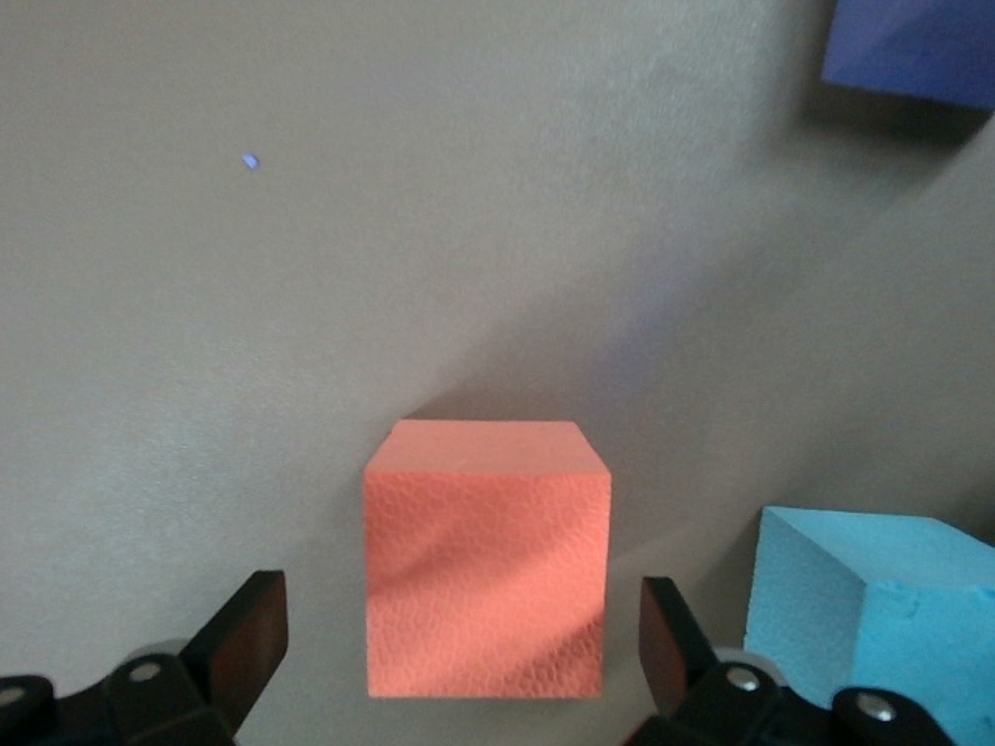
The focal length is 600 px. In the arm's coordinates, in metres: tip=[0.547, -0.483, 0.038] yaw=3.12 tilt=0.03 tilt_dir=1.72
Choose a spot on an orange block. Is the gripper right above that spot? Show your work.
Orange block: at (484, 558)
Going straight down, the gripper lands at: (464, 607)
Offset right in the picture ≈ 0.007 m
Offset up in the picture ≈ 0.021 m
Picture right, in the arm's axes = (cos(yaw), sin(yaw)) = (cos(3.12), sin(3.12)) = (-1.000, 0.022)
Picture up, in the arm's axes = (-sin(yaw), cos(yaw)) = (-0.022, -1.000)
Move = offset right · picture right + offset up · picture up = 0.007 · (-1.000, 0.022) + 0.021 · (-0.022, -1.000) = (-0.007, -0.021) m
New position = tip + move = (0.547, -0.483) + (-0.007, -0.021) = (0.540, -0.504) m
Distance to move = √((-0.007)² + (-0.021)²) = 0.022 m
Lined up (within 0.02 m)? 0.022 ≥ 0.02, so no
